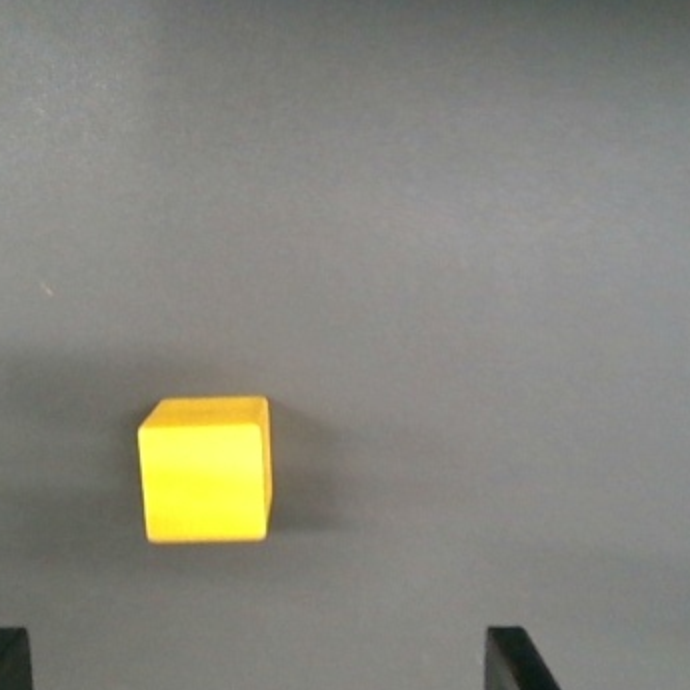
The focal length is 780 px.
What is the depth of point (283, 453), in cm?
35.5
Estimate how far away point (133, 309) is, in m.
0.344
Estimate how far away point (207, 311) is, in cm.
34.4
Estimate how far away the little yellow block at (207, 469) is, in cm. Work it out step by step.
True size ≈ 5.0 cm
Endpoints: (141, 471), (271, 468)
Size in pixels = sqrt((271 - 141)^2 + (471 - 468)^2) = 130 px
Distance from the camera = focal length * true size / size in pixels = 780 * 5.0 / 130 = 30.0 cm
